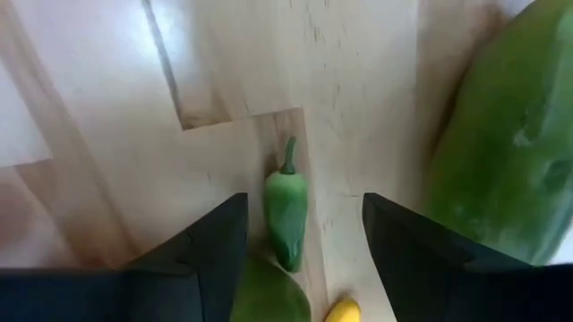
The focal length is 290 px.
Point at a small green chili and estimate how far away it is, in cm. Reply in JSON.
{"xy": [286, 210], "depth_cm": 10.8}
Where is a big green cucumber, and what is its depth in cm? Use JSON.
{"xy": [510, 134], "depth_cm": 9.0}
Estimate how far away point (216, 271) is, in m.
0.068
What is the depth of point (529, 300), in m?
0.045
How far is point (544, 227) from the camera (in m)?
0.098
